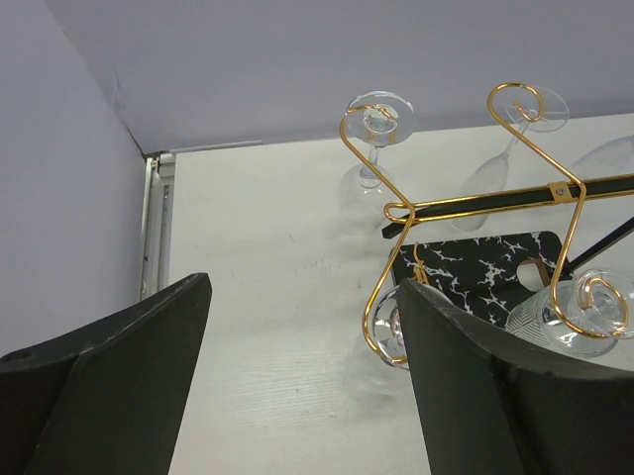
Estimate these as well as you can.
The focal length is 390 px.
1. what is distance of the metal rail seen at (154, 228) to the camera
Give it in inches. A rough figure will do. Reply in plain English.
About 26 in from the camera.
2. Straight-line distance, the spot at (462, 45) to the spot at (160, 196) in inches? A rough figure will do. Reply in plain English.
Around 21 in.
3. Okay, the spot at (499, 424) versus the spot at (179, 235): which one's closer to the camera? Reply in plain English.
The spot at (499, 424) is nearer.
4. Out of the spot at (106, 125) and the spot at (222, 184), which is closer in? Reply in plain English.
the spot at (106, 125)
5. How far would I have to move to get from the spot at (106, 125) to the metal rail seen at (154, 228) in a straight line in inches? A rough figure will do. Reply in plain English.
7 in or so.
